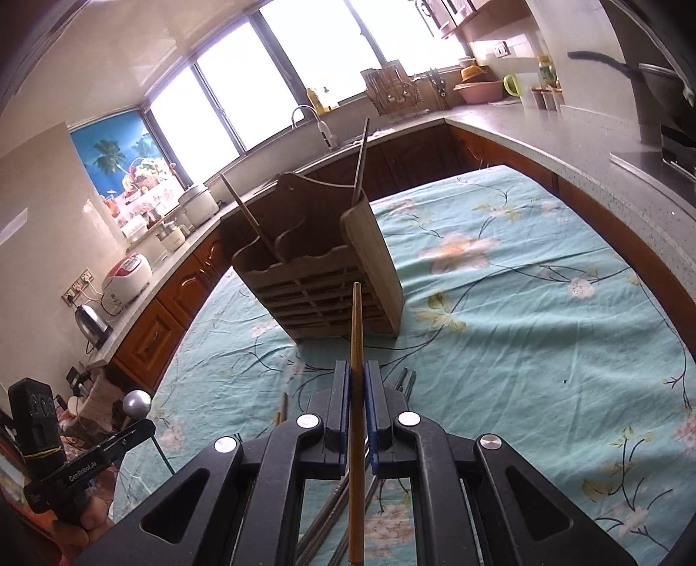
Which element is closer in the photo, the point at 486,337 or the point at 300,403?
the point at 486,337

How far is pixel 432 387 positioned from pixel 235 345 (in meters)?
0.309

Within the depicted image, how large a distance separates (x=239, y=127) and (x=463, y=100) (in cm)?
170.2

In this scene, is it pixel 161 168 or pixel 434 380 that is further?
pixel 161 168

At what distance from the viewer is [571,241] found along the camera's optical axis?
0.805ft

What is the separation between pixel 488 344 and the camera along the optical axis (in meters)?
0.216

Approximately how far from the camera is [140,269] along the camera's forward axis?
1.067 m

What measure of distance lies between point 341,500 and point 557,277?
0.295m

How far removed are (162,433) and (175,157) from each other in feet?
8.206

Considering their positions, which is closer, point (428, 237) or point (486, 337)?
point (486, 337)

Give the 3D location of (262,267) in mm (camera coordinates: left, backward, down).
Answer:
(103, -289, -35)

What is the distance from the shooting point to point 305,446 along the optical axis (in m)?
0.069

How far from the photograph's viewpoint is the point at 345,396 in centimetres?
9.3

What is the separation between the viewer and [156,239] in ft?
4.865

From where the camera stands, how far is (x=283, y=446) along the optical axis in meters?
0.065

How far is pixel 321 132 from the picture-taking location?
1481 mm

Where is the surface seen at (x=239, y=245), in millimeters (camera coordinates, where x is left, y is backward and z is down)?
(736, -1602, -343)

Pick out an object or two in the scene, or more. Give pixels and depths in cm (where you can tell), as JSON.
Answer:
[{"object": "wooden chopstick", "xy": [357, 330]}, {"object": "wooden utensil holder", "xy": [322, 278], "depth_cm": 24.5}]
